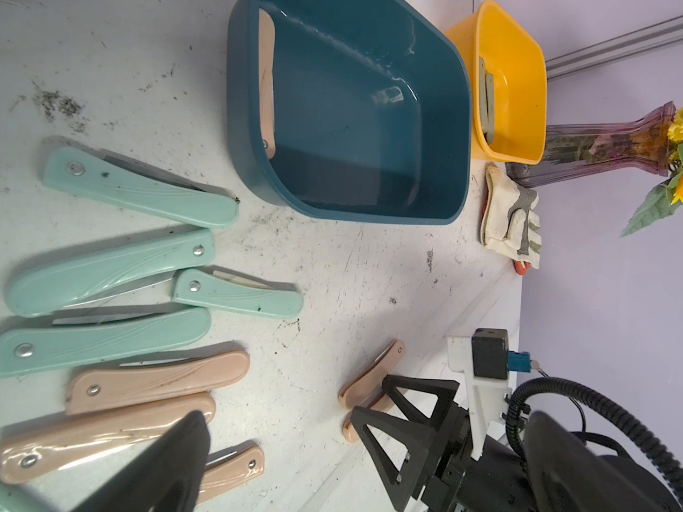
distance from fingertips to the teal storage box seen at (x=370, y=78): 12 inches
